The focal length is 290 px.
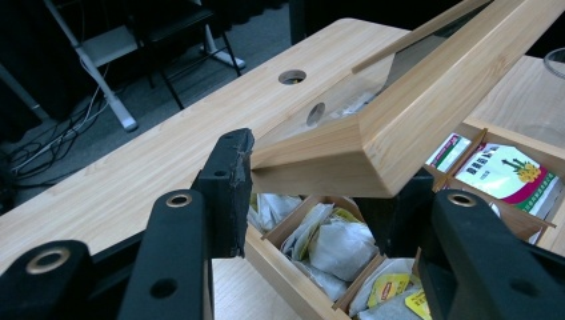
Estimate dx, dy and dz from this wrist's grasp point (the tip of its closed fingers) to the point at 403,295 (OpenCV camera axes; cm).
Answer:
(7.4, 9.2, 8.9)

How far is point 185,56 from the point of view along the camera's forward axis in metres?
2.21

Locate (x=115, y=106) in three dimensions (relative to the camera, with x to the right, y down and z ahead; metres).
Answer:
(-1.024, -0.332, 1.758)

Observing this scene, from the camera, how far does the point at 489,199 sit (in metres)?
0.21

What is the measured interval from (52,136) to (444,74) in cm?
216.1

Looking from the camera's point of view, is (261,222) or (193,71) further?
(193,71)

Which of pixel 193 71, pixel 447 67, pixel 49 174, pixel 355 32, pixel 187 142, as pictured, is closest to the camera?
pixel 447 67

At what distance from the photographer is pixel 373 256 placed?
0.21m

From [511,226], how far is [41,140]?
2.18 metres

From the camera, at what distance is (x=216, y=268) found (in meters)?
0.28

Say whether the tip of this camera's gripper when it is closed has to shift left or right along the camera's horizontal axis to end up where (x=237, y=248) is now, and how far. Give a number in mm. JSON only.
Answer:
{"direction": "left", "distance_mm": 23}

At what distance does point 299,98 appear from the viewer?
465 mm

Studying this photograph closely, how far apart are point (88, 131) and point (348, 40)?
1.70 meters

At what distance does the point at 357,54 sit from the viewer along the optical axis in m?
0.54

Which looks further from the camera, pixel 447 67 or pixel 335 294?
pixel 335 294

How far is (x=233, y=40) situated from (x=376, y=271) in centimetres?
239.7

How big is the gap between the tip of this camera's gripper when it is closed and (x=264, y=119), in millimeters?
338

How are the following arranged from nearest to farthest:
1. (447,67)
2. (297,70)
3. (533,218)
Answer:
1. (447,67)
2. (533,218)
3. (297,70)

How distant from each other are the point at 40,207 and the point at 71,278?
17.14 inches

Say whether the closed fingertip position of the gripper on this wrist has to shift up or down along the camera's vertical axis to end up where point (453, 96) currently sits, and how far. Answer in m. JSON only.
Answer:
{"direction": "up", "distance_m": 0.019}

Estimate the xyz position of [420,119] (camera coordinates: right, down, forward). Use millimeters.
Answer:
(35, -10, 73)

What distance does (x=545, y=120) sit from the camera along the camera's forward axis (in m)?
0.35

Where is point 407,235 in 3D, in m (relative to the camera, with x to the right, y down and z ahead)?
(0.037, 0.022, 0.086)

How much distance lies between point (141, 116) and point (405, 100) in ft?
6.20

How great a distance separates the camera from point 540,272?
0.05 metres

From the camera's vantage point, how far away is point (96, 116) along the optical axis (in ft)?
5.89

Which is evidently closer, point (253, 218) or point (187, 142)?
point (253, 218)
